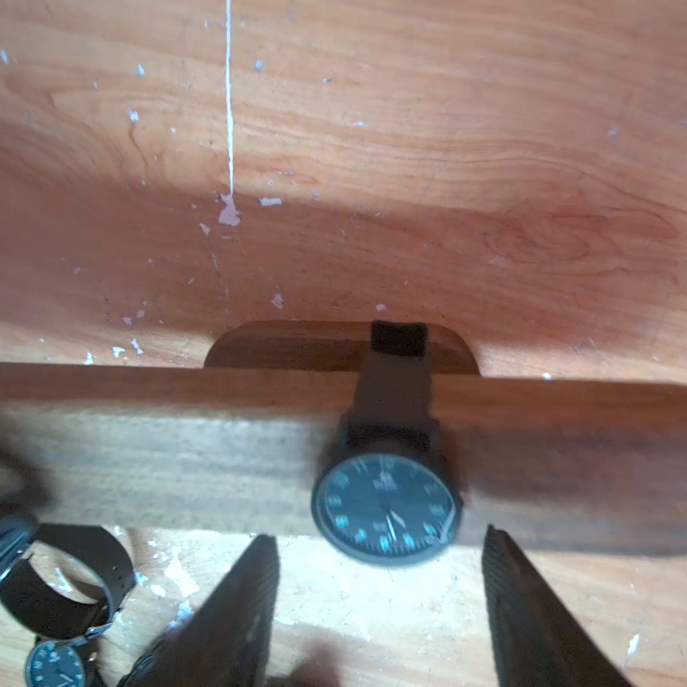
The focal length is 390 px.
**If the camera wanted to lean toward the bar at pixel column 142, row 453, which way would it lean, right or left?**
left

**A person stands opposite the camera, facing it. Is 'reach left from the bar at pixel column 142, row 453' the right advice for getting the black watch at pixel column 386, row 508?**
yes

